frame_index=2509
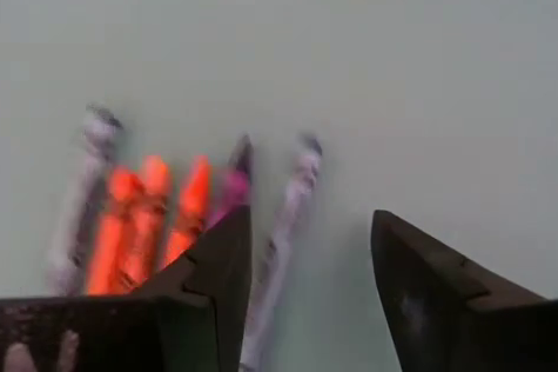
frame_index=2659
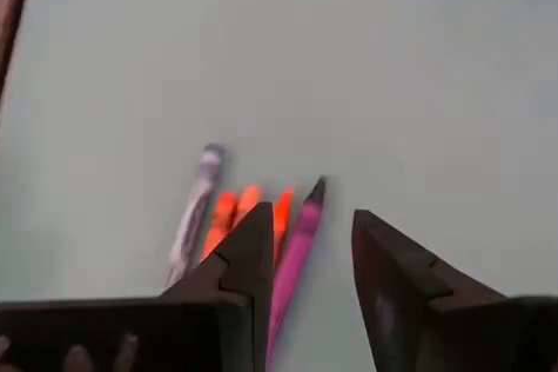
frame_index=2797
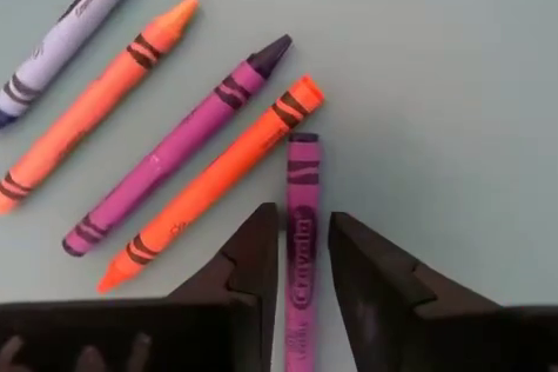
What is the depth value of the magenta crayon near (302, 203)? about 3.8 inches
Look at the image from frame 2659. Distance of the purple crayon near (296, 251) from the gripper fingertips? about 1.3 inches
